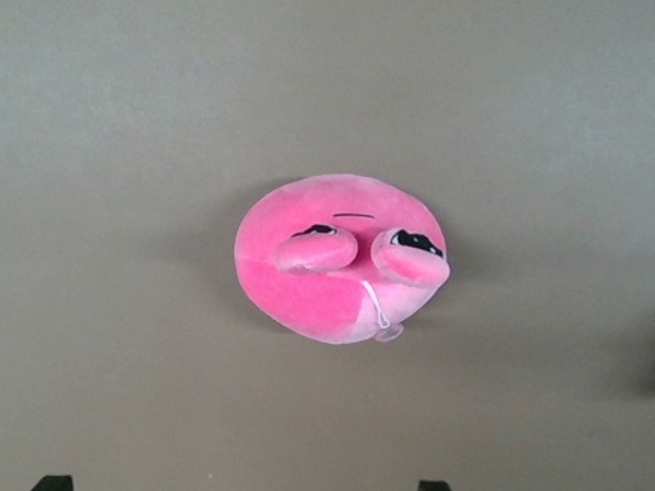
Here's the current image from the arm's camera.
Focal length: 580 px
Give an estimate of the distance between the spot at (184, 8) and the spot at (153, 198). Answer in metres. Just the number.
0.186
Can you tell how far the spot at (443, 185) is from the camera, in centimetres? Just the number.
60.7
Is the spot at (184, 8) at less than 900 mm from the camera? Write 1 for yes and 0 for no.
1
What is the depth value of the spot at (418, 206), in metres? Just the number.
0.540
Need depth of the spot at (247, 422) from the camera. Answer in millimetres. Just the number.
630
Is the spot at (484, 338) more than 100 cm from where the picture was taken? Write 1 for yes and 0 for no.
0
